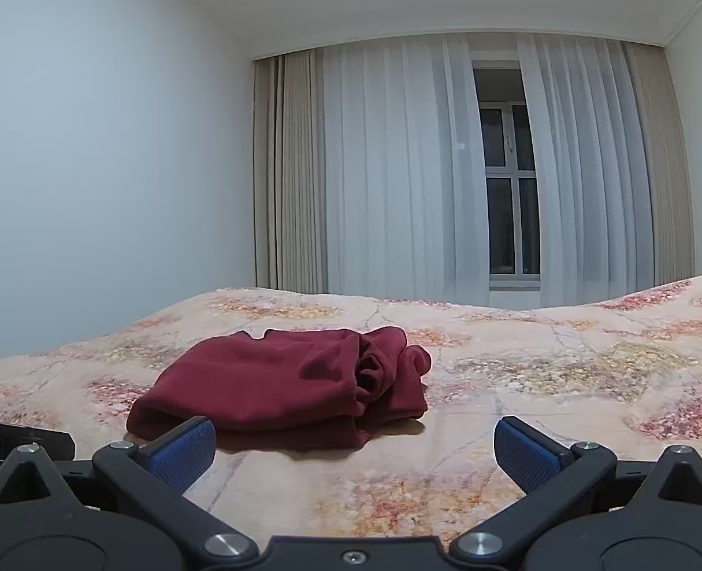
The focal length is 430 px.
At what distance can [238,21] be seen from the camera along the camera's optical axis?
261.3cm

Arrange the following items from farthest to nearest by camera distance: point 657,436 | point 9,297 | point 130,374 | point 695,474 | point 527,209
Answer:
1. point 527,209
2. point 9,297
3. point 130,374
4. point 657,436
5. point 695,474

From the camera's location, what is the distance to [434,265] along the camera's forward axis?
2902 mm

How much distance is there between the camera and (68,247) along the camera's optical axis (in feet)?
5.00

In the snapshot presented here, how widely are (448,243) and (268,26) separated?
2.06 m

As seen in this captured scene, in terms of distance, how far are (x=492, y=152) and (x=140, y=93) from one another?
2727mm

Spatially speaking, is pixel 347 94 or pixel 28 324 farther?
pixel 347 94

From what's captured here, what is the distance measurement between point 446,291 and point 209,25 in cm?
244.5

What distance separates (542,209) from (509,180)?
776mm

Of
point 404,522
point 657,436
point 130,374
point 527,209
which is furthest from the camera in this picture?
point 527,209

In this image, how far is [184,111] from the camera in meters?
2.27

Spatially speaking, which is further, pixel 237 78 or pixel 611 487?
pixel 237 78

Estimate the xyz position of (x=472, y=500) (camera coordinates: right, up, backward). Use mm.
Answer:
(71, -123, -221)

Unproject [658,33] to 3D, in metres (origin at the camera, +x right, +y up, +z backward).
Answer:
(2.258, 1.927, -2.186)

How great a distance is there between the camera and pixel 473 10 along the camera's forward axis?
249.6 centimetres

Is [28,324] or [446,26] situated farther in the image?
[446,26]

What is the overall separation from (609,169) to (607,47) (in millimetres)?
1008

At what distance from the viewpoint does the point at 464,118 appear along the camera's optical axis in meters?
2.82

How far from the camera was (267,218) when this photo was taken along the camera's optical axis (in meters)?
3.12

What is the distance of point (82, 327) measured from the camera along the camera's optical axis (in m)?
1.59

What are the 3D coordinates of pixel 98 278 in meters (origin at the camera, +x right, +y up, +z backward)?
(-1.123, 0.048, -1.693)

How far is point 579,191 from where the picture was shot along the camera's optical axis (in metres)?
2.64

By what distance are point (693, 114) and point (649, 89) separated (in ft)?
1.36
